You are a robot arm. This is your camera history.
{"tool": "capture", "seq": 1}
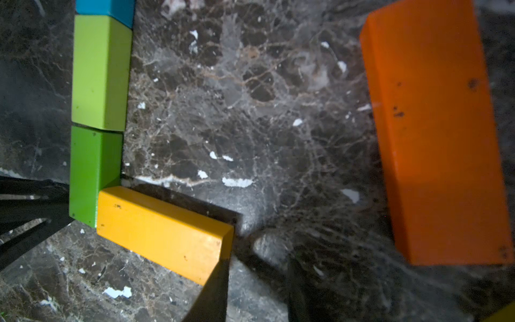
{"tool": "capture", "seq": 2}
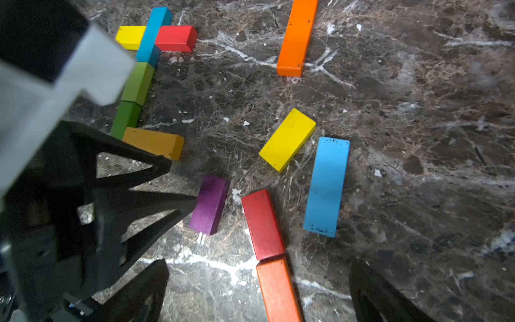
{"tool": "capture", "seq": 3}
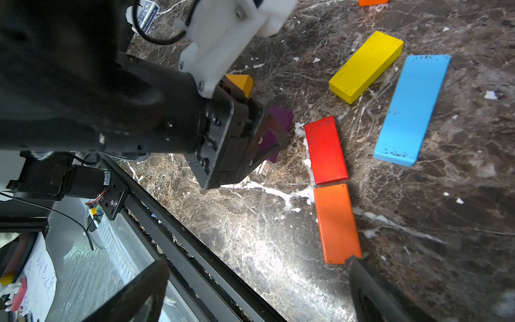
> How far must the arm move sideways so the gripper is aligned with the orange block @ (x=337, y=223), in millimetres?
70 right
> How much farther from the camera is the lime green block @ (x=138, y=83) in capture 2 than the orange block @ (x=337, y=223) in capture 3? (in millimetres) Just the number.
112
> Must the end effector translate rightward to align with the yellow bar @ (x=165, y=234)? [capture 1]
no
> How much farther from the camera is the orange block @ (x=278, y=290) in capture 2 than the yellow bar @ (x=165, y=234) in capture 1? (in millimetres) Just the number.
65
